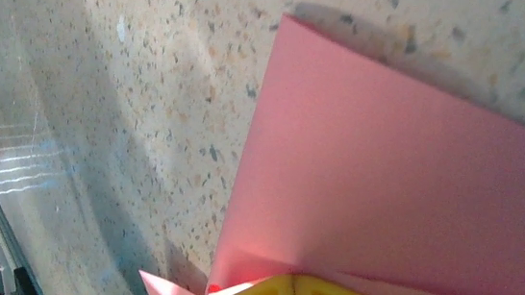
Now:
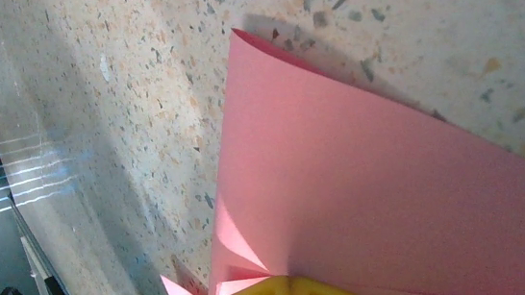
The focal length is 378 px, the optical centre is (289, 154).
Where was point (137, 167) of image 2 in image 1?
[140, 129]
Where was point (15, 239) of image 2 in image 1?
out of view
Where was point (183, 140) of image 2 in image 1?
[194, 93]
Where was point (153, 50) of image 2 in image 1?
[177, 3]
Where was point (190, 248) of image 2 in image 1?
[186, 209]
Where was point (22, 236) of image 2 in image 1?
out of view
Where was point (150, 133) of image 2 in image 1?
[160, 89]
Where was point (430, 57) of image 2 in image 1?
out of view
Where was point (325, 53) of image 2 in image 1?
out of view
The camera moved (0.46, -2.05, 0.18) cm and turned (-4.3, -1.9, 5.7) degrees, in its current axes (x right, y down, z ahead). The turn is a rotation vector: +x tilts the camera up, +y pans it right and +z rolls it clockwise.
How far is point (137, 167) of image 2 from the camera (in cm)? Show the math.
Match in image 1: (140, 129)
Lens distortion: small
Without the rotation = (140, 129) rotated by (4.3, 1.9, -5.7) degrees = (150, 115)
Shift in y = 115 - 167 = -52 px
Pixels from centre = 115 - 154 = -39 px
Depth = (focal length · move down - pixels from centre · move ahead) / shift = (378 · (-2.05) - (-39) · 0.18) / (-52) = (-774.9 - (-7.02)) / (-52) = -767.88 / (-52) = 14.8 cm
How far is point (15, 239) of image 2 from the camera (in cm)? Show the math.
Match in image 1: out of view, so can't triangulate
Estimated depth ≈ 61.6 cm
